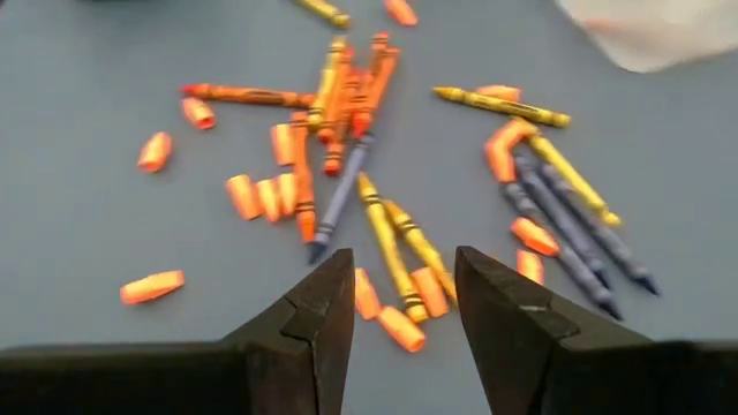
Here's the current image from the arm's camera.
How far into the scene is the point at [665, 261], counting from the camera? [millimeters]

208 millimeters

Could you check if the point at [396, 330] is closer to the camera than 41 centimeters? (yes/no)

yes

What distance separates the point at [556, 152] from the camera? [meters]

0.235 meters

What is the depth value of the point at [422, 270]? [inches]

7.6 inches

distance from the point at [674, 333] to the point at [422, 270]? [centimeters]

13.2 centimeters

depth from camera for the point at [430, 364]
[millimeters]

179 millimeters

